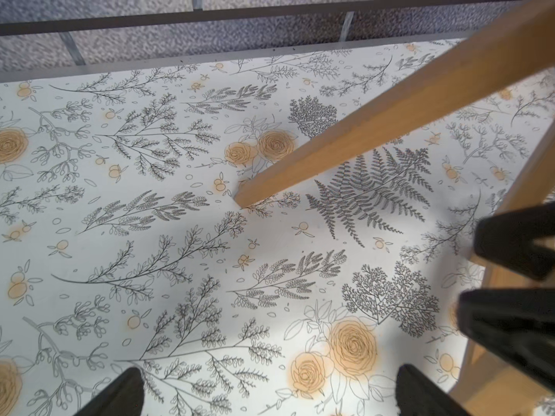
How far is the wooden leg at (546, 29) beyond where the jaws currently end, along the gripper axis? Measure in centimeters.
3.5 cm

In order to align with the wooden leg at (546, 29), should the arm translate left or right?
right

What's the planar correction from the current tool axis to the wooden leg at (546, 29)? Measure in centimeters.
right: 8.6 cm / up: 10.3 cm

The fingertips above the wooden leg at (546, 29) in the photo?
no

